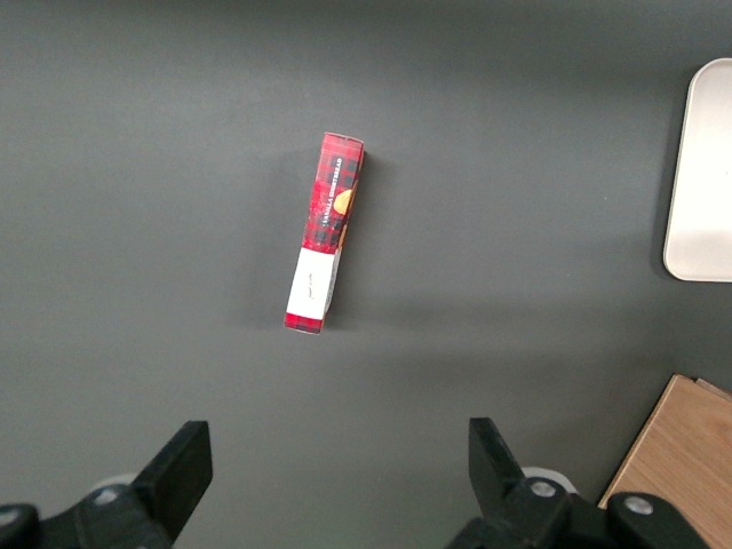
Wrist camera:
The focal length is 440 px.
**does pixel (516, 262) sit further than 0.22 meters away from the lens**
Yes

